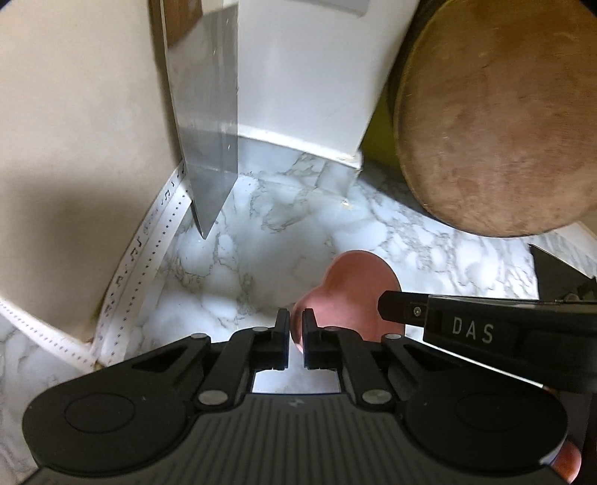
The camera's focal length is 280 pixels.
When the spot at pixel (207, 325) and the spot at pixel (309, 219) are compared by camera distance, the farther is the spot at pixel (309, 219).
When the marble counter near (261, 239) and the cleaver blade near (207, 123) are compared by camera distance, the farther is the marble counter.
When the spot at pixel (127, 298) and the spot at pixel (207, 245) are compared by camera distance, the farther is the spot at pixel (207, 245).
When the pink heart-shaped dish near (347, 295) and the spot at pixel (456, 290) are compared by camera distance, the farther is the spot at pixel (456, 290).
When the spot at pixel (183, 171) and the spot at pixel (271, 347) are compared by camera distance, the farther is the spot at pixel (183, 171).
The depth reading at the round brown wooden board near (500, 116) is eighteen centimetres.
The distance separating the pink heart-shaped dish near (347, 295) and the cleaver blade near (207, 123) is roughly sixteen centimetres.
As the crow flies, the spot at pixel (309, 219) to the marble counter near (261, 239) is six centimetres.
